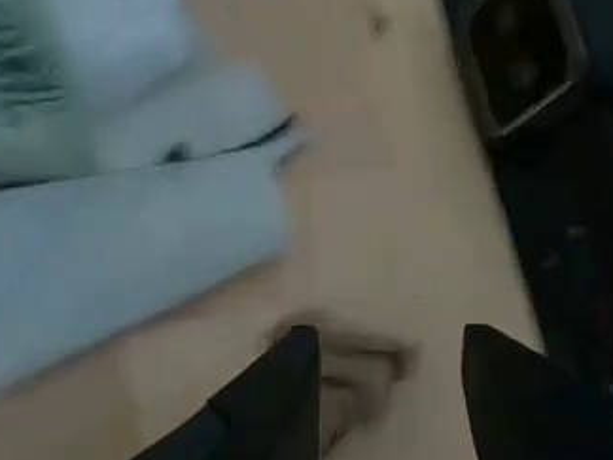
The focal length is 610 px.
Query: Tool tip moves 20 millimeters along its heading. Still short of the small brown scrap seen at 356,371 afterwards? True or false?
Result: true
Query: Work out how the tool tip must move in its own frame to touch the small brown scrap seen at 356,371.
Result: 6 millimeters left, 34 millimeters down and 49 millimeters forward
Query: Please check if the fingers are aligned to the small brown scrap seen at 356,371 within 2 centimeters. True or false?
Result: false
